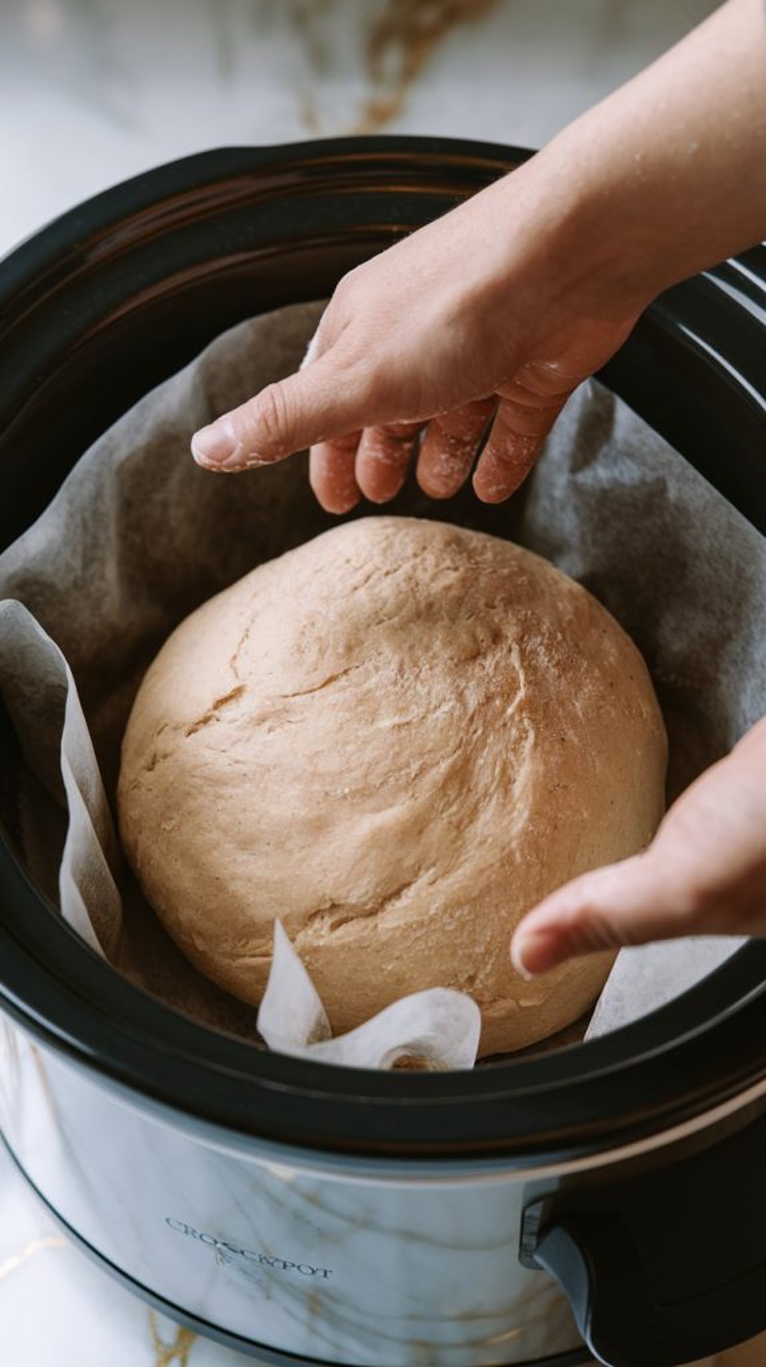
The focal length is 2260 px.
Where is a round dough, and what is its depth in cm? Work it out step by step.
Location: (390, 772)
Edge pixels: (123, 833), (655, 705)
Apparent size = sqrt((655 - 123)^2 + (833 - 705)^2) = 547 px
Physical size ≈ 20.0 cm
Depth = focal length * physical size / apparent size = 2260 * 20.0 / 547 = 82.6 cm
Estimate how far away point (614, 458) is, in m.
0.91
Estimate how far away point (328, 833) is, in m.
0.81
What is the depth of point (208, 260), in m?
0.89
